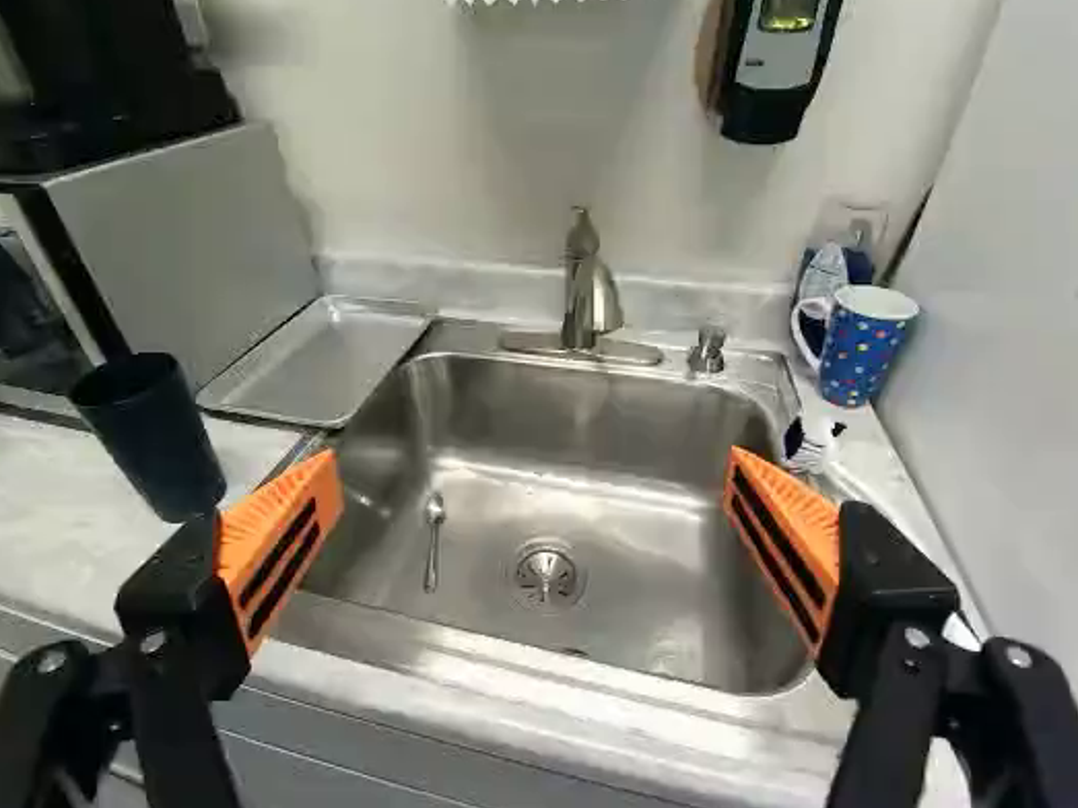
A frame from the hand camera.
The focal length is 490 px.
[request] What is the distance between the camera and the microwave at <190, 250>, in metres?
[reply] Approximately 0.624 metres.
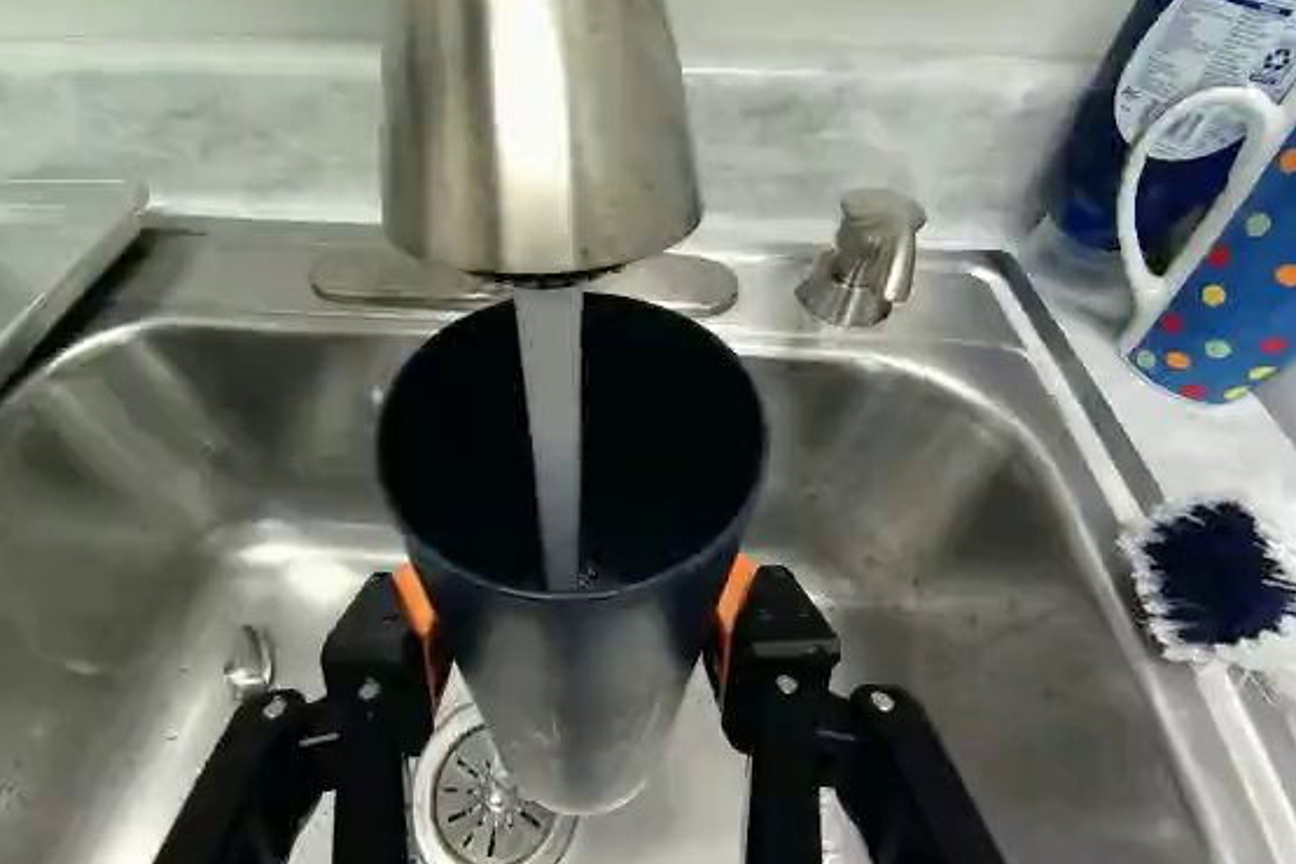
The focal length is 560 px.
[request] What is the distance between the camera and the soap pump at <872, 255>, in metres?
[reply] Approximately 0.292 metres.
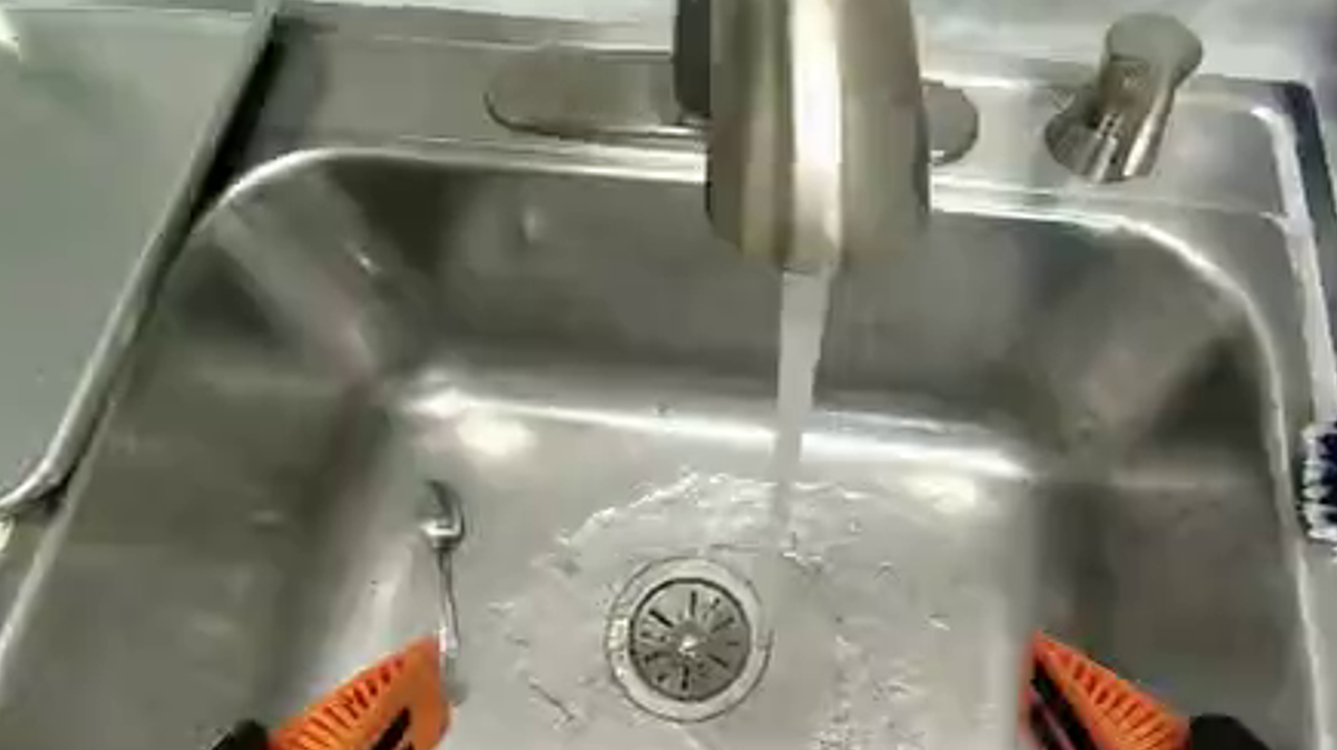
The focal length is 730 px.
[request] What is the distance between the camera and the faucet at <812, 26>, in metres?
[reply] Approximately 0.148 metres.
